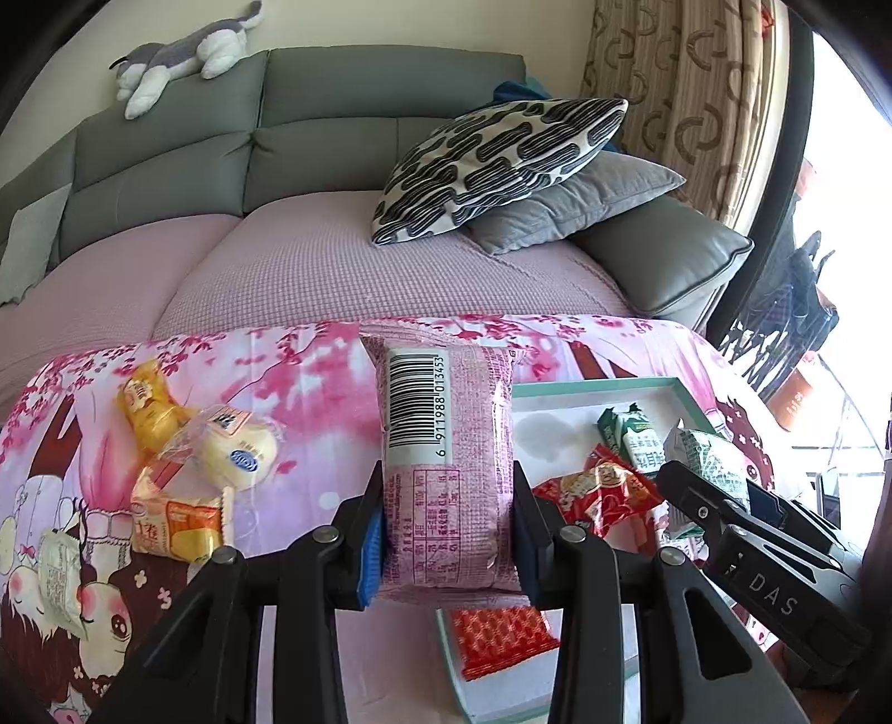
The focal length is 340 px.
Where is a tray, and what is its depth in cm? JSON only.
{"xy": [556, 416], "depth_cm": 29.1}
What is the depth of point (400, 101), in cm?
67.6
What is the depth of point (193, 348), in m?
0.292
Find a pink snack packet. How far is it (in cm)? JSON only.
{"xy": [444, 395], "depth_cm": 10.3}
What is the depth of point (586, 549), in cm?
6.9
